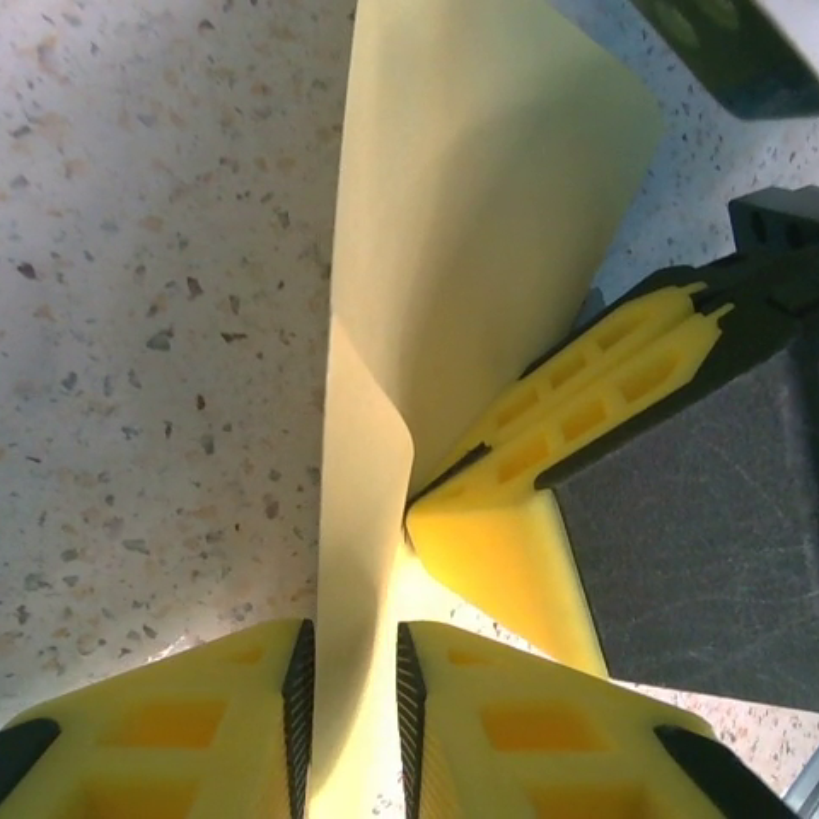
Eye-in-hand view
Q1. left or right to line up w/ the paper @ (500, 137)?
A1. right

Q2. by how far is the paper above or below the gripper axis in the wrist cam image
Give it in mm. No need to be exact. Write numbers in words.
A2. sixty-one millimetres up

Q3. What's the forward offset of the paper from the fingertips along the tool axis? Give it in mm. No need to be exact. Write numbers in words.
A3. seventy-seven millimetres

